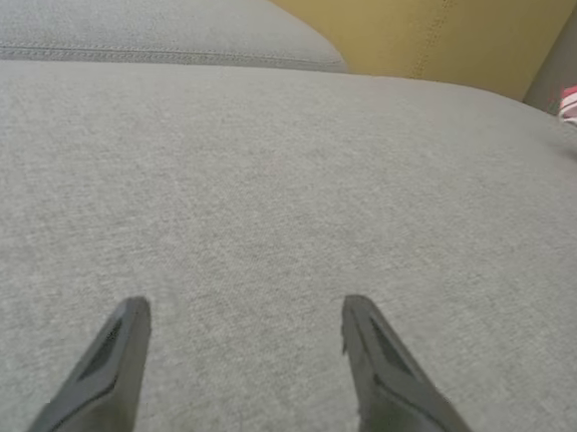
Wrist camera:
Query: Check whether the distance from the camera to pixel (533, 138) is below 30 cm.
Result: nope
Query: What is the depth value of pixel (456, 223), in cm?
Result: approximately 23 cm
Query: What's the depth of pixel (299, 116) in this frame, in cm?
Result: approximately 29 cm
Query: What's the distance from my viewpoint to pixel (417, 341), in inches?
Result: approximately 6 in
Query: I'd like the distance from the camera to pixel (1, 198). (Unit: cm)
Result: approximately 15 cm
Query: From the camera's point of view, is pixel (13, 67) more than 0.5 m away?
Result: nope
